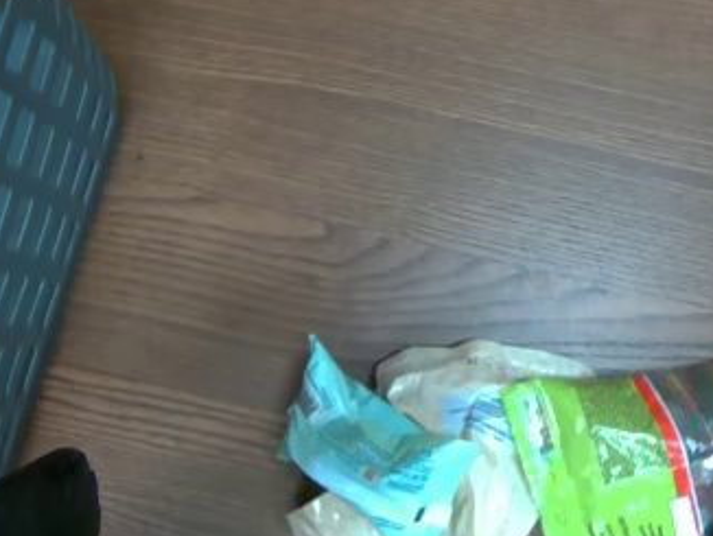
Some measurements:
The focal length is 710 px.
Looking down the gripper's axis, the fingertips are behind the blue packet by 21.0 centimetres.
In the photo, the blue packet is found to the left of the gripper.
